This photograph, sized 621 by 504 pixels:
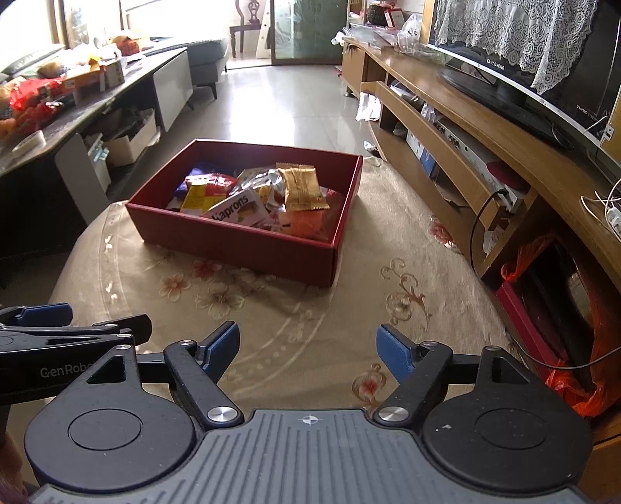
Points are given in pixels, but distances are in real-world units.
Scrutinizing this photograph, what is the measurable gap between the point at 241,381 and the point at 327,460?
23.9 cm

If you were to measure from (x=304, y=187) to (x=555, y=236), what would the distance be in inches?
16.46

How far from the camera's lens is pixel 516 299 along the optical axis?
0.434 meters

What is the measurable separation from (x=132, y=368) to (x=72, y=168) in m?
0.616

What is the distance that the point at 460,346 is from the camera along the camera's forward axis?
0.912ft

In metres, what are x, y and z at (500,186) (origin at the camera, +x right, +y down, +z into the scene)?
(0.328, -0.129, 0.413)

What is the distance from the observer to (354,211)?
0.404 m

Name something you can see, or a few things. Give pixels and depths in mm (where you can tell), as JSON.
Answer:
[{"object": "beige floral cloth", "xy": [311, 322], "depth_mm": 299}, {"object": "yellow-red pack", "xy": [204, 192], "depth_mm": 349}, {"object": "red box", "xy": [241, 242], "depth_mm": 301}, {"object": "orange bag", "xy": [582, 384]}, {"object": "gold pack", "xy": [301, 186], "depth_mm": 327}, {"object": "long wooden TV bench", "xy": [485, 128], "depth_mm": 414}]

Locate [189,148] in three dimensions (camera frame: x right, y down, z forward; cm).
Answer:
(-19.6, -18.0, 41.4)

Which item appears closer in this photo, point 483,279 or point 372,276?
point 372,276

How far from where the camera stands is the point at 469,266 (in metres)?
0.347

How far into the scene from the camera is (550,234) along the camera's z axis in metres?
0.362

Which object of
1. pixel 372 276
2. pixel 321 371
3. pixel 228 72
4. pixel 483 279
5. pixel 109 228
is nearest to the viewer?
pixel 321 371

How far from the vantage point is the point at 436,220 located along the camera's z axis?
15.65 inches

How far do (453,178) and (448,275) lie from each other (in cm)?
26.7

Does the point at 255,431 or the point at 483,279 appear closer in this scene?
the point at 255,431

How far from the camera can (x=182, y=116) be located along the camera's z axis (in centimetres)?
134.9

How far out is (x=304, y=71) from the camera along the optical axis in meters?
2.003
